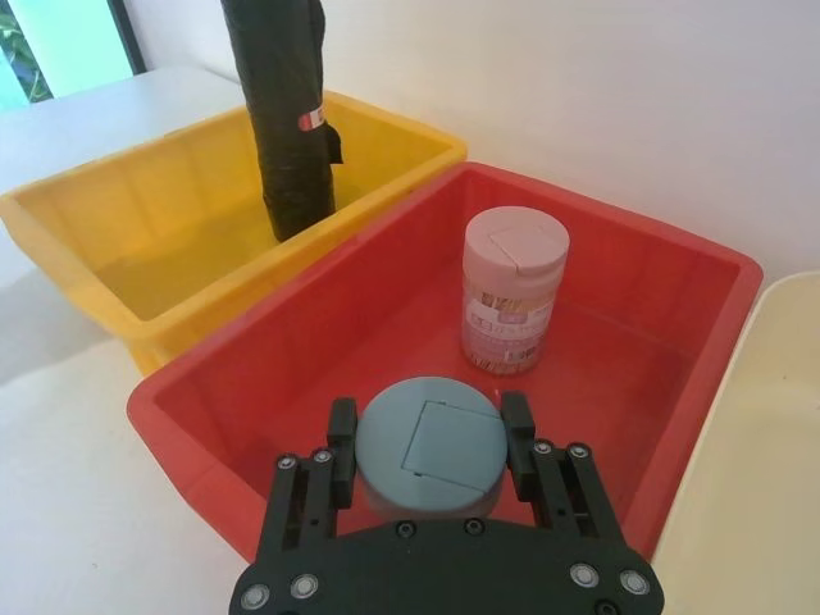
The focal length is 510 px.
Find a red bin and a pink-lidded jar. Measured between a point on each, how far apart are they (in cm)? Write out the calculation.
Red bin: at (244, 370), depth ≈ 22.6 cm
Pink-lidded jar: at (513, 288), depth ≈ 23.4 cm
Offset in the image plane ≈ 12.8 cm
Depth offset = 23.4 - 22.6 = 0.8 cm
Distance = √(offset in the image plane² + depth offset²) = √(12.8² + 0.8²) = 12.8 cm
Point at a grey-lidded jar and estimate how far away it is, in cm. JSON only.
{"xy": [426, 446], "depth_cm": 16.1}
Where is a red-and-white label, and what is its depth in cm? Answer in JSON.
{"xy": [309, 121], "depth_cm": 31.0}
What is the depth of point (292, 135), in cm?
31.1
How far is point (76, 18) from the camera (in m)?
0.891
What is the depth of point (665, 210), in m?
0.336
